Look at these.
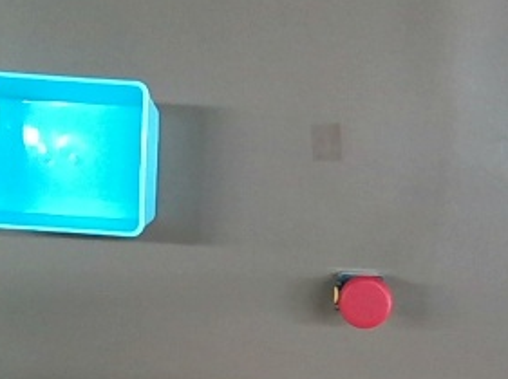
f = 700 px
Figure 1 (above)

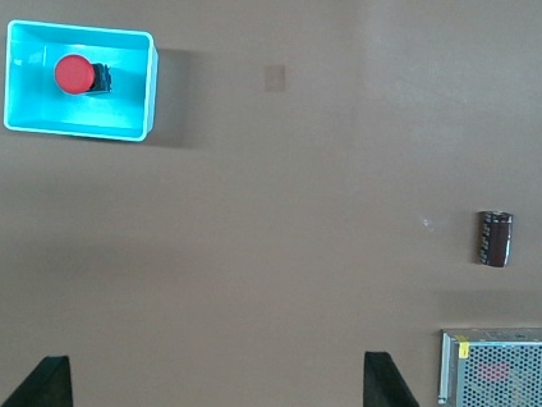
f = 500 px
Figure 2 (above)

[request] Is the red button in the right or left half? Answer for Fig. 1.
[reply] right
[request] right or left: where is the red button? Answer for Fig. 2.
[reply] left
